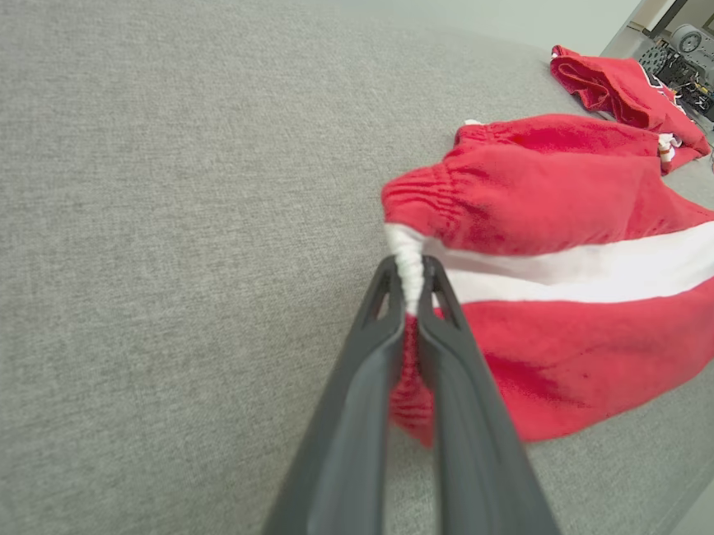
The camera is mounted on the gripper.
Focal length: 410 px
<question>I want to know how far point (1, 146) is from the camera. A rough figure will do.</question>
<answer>Somewhere near 16 centimeters.</answer>
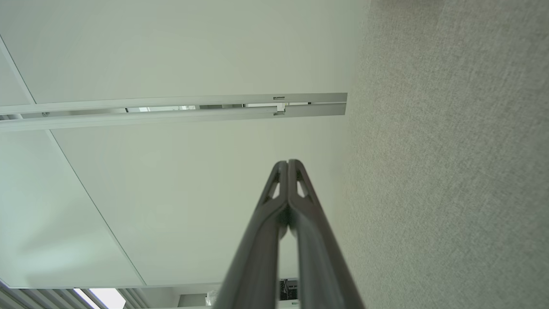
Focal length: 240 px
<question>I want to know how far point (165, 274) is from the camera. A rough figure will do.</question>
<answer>Somewhere near 129 centimeters.</answer>
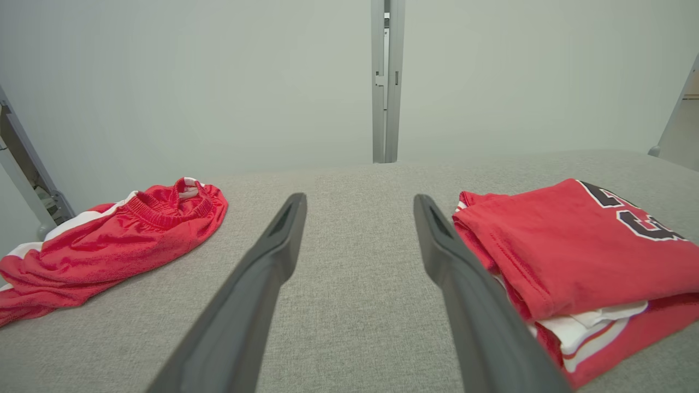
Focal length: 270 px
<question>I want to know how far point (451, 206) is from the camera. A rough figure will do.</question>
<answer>Somewhere near 35 centimeters.</answer>
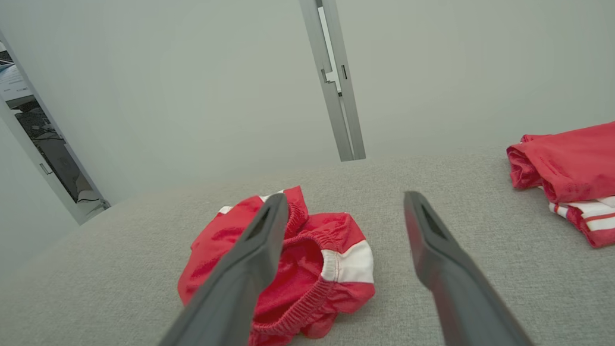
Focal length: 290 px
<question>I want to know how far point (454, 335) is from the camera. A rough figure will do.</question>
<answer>Somewhere near 6 centimeters.</answer>
